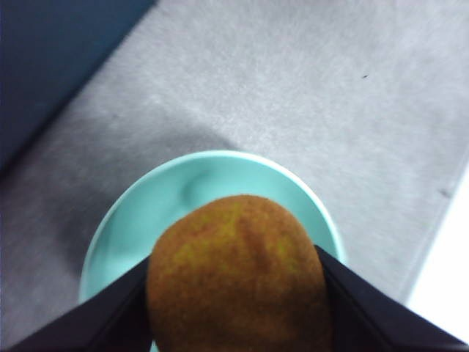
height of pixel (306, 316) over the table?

0.129 m.

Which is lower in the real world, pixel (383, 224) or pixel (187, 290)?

Pixel (383, 224).

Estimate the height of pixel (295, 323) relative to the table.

0.130 m.

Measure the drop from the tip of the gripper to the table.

0.088 m.

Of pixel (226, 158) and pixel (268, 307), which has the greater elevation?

Pixel (268, 307).

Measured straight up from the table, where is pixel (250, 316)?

0.130 m.

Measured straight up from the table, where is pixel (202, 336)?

0.128 m.

